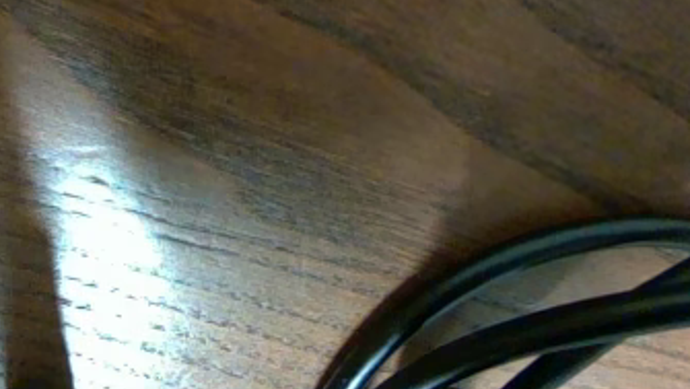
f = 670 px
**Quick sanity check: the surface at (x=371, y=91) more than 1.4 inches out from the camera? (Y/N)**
Y

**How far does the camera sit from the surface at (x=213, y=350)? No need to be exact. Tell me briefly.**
About 4 inches from the camera.

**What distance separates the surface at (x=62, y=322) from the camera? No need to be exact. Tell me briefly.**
About 3 inches.

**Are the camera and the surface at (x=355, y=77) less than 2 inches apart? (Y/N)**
N

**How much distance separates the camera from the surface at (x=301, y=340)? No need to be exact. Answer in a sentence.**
The surface at (x=301, y=340) sits about 4 inches away.

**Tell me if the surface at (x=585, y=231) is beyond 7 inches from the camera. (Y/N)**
N

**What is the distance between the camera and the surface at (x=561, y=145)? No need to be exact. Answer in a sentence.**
I'd estimate 4 inches.

